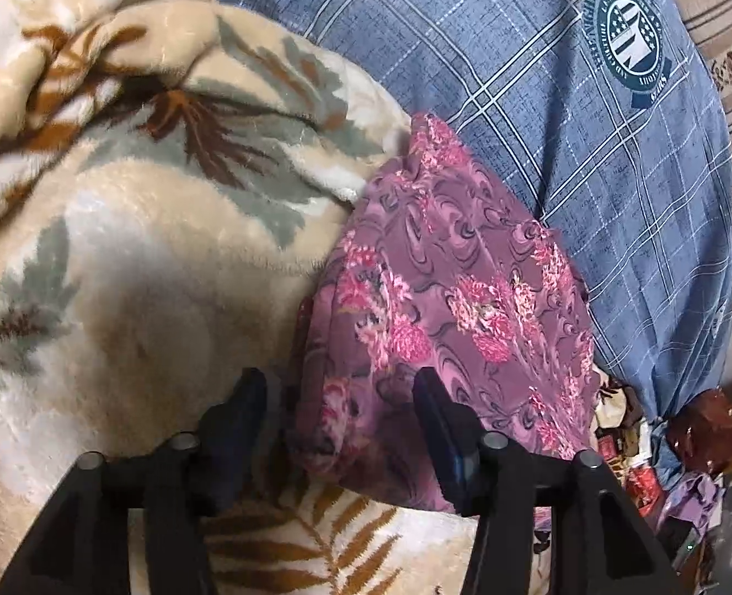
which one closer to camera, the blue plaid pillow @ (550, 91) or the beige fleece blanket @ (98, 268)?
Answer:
beige fleece blanket
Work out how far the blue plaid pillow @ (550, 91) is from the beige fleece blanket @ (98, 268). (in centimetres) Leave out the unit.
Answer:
35.8
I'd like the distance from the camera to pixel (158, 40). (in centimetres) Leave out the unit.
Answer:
10.4
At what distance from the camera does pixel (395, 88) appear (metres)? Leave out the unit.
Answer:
0.252
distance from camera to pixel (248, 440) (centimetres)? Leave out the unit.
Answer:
8.3
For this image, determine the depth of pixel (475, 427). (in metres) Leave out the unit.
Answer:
0.087
